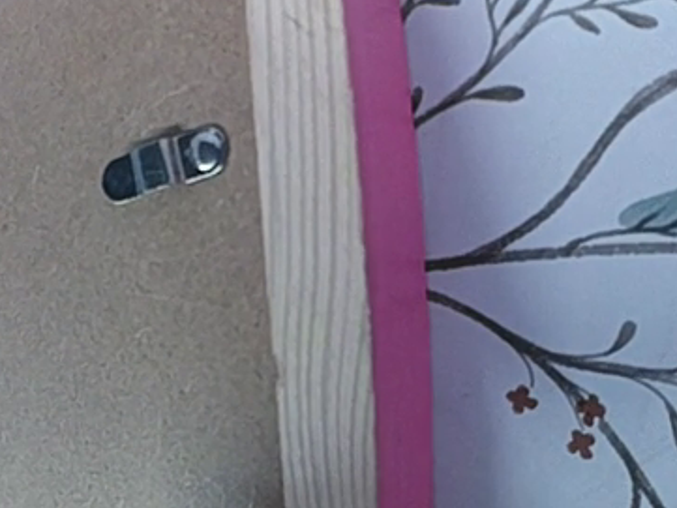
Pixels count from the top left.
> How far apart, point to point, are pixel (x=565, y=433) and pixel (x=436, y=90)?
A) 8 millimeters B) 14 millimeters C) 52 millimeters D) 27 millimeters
C)
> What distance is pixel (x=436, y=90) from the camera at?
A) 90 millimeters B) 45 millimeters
A)
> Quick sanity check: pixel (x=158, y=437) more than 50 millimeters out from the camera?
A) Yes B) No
A)
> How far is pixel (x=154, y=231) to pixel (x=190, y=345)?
20 millimeters.
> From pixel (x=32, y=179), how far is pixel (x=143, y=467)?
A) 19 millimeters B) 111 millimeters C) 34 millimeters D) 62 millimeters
D)
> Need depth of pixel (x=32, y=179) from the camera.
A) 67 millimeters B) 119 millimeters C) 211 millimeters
B)
